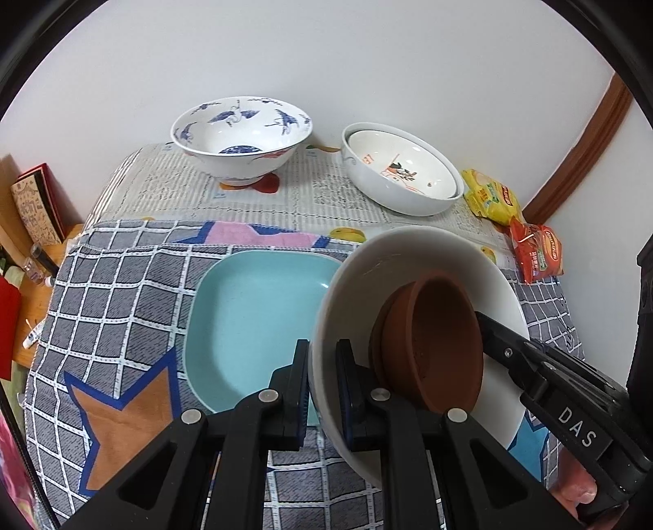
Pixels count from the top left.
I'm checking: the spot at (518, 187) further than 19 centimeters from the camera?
Yes
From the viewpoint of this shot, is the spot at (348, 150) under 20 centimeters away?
No
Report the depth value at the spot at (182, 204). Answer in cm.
About 27 centimeters
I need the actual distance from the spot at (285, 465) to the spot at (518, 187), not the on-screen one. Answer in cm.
About 76 centimeters
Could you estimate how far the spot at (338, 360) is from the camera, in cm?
About 9 centimeters
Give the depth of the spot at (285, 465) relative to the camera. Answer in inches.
About 6 inches
